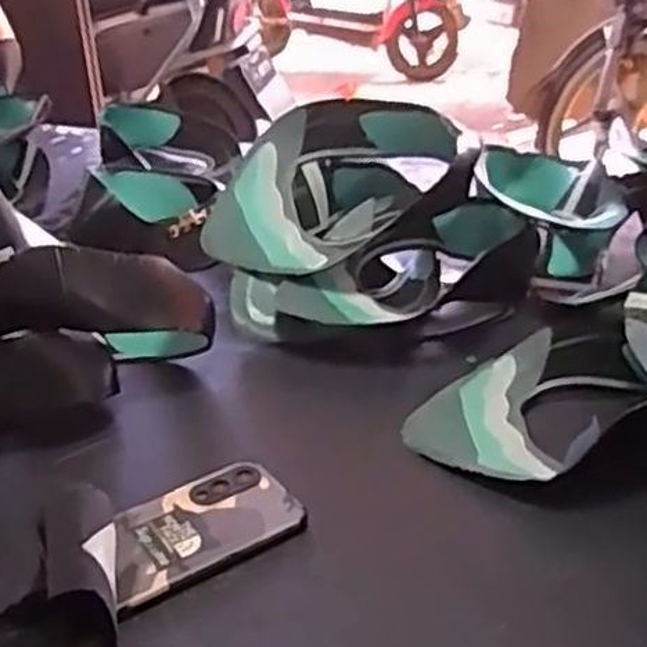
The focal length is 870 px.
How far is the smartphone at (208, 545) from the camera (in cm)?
57.4
